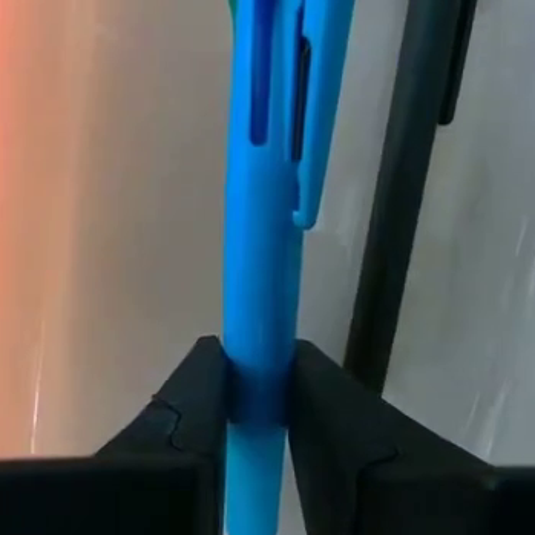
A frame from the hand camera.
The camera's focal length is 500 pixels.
> Hey, is the blue pen within 3 cm of your fingertips right now? Return a boolean.
False
